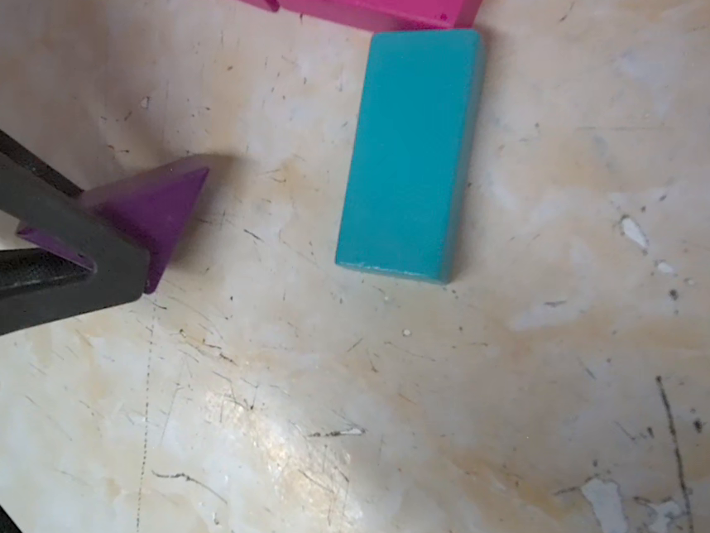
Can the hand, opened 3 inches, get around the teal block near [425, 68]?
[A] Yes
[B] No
A
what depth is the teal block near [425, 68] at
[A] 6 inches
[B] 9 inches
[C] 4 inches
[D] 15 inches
A
